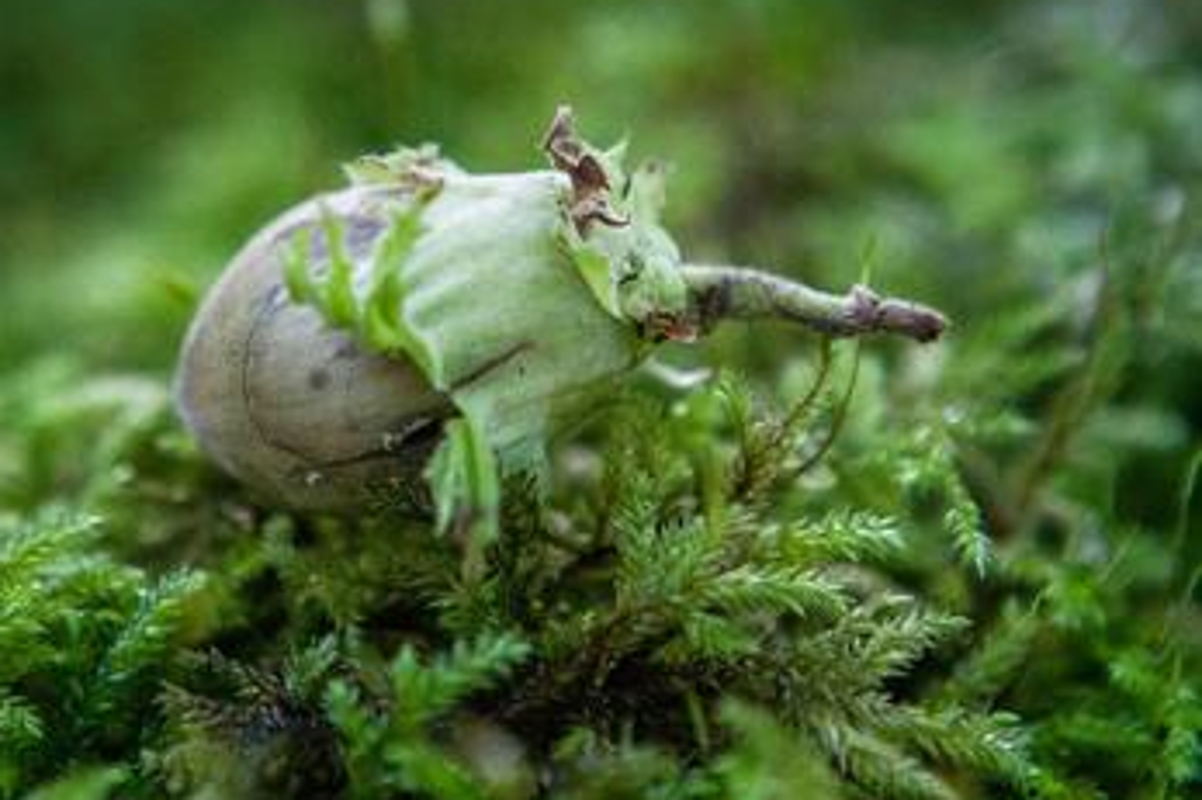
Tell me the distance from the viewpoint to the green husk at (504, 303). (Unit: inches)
5.0
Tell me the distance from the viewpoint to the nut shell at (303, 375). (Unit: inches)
5.1
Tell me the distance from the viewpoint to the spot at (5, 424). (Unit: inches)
6.4
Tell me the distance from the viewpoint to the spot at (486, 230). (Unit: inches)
5.0
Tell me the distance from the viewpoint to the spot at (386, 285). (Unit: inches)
4.9
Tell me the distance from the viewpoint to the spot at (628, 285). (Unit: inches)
5.1
